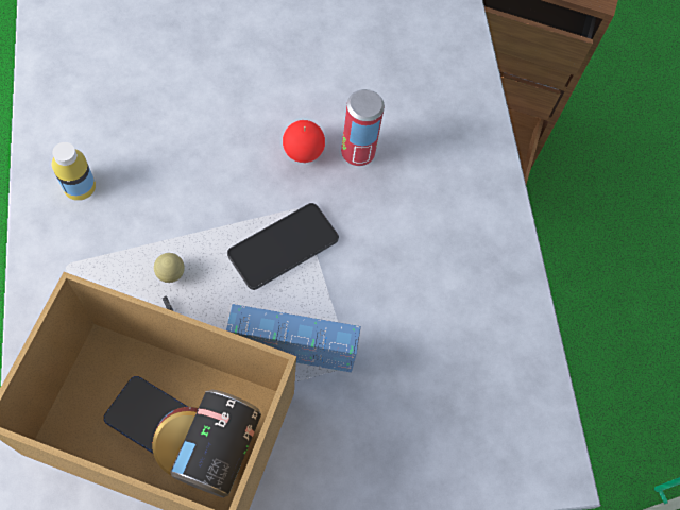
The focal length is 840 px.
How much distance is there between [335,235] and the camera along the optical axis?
1240mm

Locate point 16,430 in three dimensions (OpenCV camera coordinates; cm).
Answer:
(-39.4, 21.4, 102.7)

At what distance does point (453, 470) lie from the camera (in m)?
1.121

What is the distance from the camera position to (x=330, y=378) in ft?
3.810

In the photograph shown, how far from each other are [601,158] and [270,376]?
163.3cm

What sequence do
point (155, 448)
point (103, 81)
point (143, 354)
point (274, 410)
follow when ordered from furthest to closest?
point (103, 81), point (143, 354), point (155, 448), point (274, 410)

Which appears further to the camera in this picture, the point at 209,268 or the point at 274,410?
the point at 209,268

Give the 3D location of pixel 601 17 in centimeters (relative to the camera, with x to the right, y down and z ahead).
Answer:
(55.3, -50.1, 178.3)

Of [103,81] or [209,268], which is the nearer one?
[209,268]

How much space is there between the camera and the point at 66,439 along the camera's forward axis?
3.612 ft

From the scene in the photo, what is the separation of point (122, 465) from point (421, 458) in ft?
1.282

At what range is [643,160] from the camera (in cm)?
242.6

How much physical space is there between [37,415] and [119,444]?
110 mm

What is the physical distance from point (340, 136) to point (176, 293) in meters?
0.356

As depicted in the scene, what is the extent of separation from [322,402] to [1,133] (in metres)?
1.583

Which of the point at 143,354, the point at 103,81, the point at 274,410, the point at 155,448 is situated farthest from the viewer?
the point at 103,81

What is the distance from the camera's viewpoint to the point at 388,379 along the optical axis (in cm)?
116.6

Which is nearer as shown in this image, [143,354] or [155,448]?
[155,448]

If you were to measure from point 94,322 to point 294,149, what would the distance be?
1.245ft

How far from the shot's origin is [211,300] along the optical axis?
1195 millimetres

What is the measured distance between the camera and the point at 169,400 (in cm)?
112.2

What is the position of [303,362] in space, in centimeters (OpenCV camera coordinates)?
(-5.0, 14.8, 116.0)

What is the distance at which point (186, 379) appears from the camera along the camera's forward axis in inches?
45.01
